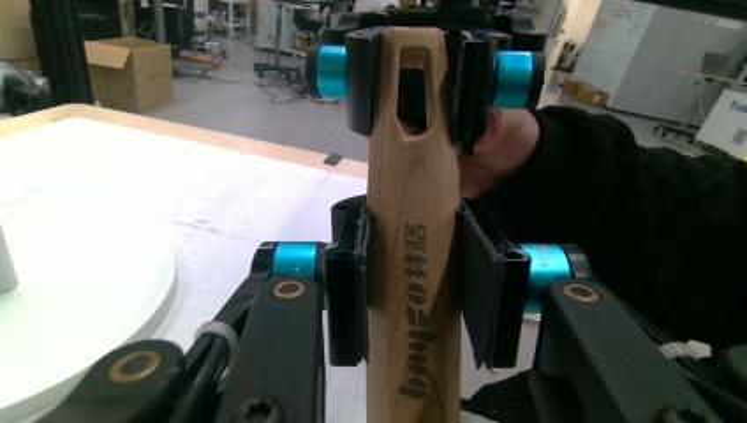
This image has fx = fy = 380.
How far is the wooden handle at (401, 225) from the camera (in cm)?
8.4
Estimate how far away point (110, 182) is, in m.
0.41
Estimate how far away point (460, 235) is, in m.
0.09
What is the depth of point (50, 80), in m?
1.17
